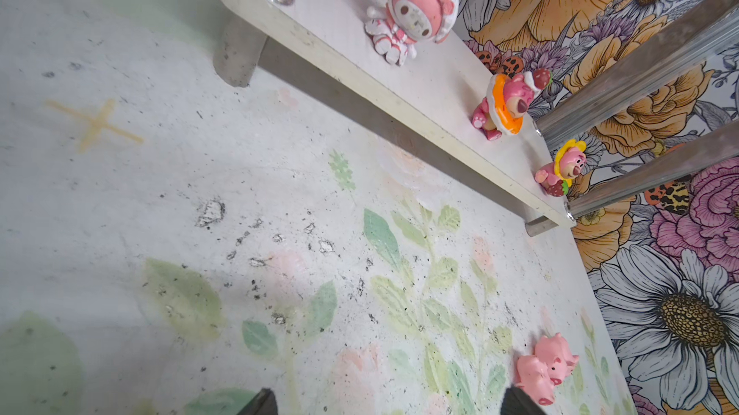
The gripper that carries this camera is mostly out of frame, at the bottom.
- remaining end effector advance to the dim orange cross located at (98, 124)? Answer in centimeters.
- 8.6 cm
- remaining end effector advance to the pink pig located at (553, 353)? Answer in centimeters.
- 17.4 cm
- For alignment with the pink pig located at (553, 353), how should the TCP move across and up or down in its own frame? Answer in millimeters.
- 186 mm right and 161 mm down
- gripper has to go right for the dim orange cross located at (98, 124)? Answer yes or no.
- No
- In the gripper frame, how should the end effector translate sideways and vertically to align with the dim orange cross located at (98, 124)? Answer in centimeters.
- 13.8 cm left and 7.5 cm up
